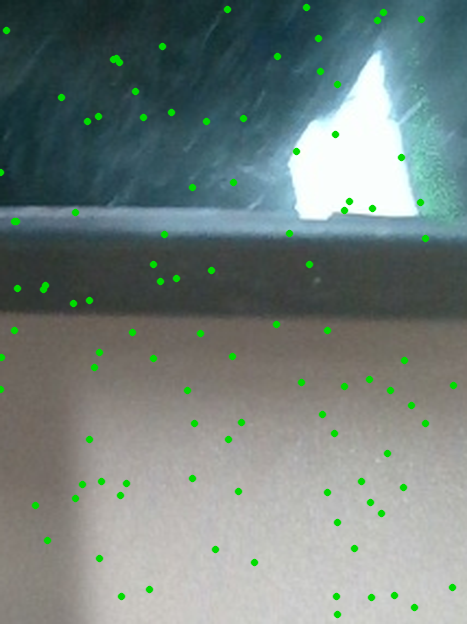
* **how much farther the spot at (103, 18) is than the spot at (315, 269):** 9.5 cm
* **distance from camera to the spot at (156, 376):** 21.8 cm
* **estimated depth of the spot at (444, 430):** 21.8 cm
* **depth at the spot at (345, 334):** 22.4 cm
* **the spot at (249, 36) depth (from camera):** 23.5 cm
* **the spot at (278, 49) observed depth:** 23.4 cm
